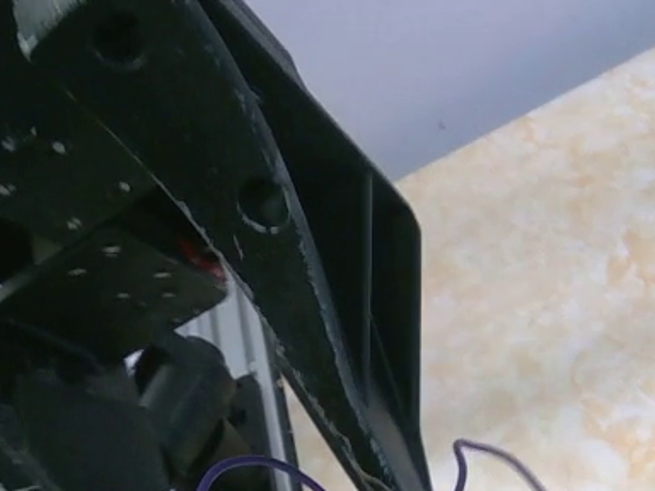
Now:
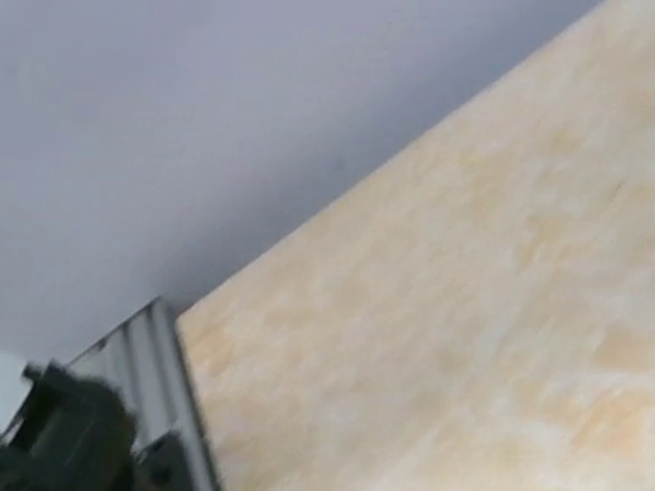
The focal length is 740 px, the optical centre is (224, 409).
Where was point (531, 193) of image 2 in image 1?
[633, 205]
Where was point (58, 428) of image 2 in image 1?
[163, 381]
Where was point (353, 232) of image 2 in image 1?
[449, 203]
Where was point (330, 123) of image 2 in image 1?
[442, 80]
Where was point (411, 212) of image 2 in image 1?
[510, 195]
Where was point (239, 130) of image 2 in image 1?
[352, 76]
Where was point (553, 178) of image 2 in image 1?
out of view
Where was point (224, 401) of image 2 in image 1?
hidden
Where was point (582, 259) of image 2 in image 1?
out of view
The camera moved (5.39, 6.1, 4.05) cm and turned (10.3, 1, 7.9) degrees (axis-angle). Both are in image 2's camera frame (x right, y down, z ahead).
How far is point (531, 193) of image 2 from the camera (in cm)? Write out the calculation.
Match in image 1: (633, 205)
Lens distortion: small
Corrected for the turn = (633, 205) rotated by (-10.3, -1, -7.9) degrees = (580, 293)
Parallax in y = 293 - 193 = 100 px
Pixels from centre = 293 - 409 = -116 px
Depth = (focal length * move down - pixels from centre * move ahead) / parallax = (740 * 6.1 - (-116) * 4.05) / 100 = (4514 - (-469.8)) / 100 = 4983.8 / 100 = 49.8 cm
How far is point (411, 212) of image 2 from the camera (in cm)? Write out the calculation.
Match in image 1: (510, 195)
Lens distortion: small
Corrected for the turn = (510, 195) rotated by (-10.3, -1, -7.9) degrees = (463, 300)
Parallax in y = 300 - 212 = 88 px
Pixels from centre = 300 - 409 = -109 px
Depth = (focal length * move down - pixels from centre * move ahead) / parallax = (740 * 6.1 - (-109) * 4.05) / 88 = (4514 - (-441.45)) / 88 = 4955.45 / 88 = 56.3 cm
